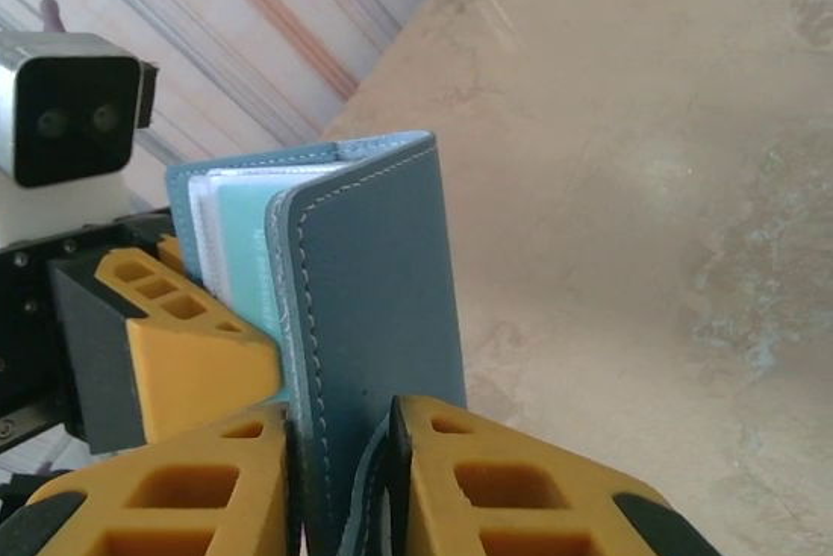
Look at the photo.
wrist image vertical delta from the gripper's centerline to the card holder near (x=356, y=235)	Up by 0.027 m
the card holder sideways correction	Right by 0.001 m
